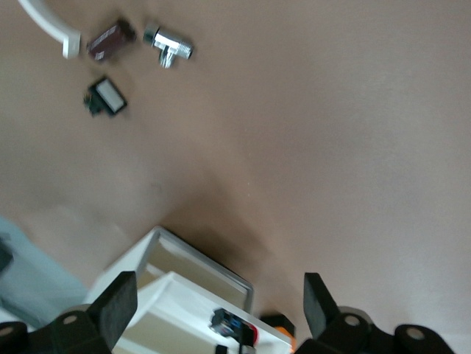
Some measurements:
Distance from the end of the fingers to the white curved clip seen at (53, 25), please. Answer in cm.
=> 39.4 cm
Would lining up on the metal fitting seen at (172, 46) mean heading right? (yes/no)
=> no
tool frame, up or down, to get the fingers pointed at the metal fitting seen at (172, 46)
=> up
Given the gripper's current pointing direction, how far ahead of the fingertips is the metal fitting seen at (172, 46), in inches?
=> 7.7 in
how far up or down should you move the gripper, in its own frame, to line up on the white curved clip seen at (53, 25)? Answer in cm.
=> up: 24.1 cm
